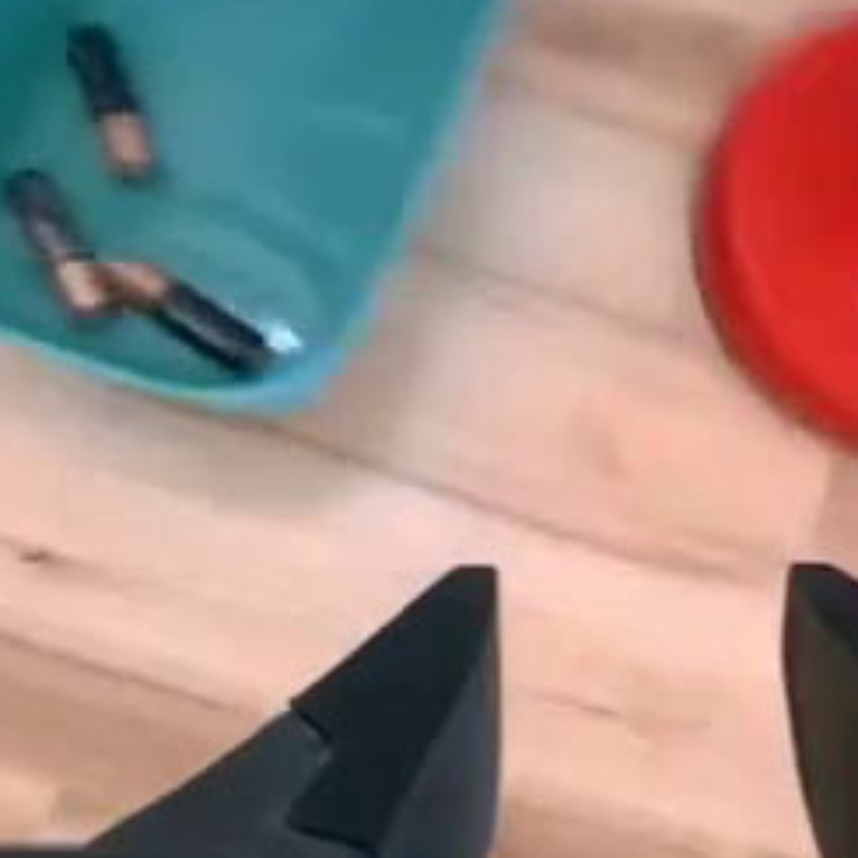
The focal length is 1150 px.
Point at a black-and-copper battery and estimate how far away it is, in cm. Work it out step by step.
Position in the image: (36, 201)
Opposite edges: (21, 173), (101, 317)
Apparent size = sqrt((101 - 21)^2 + (317 - 173)^2) = 165 px
Actual size ≈ 5.1 cm
Depth = focal length * actual size / apparent size = 1150 * 5.1 / 165 = 35.5 cm
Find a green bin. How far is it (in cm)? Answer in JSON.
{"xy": [299, 26], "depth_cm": 36.8}
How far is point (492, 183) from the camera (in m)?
0.367
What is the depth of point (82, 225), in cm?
34.8
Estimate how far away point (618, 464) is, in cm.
35.2
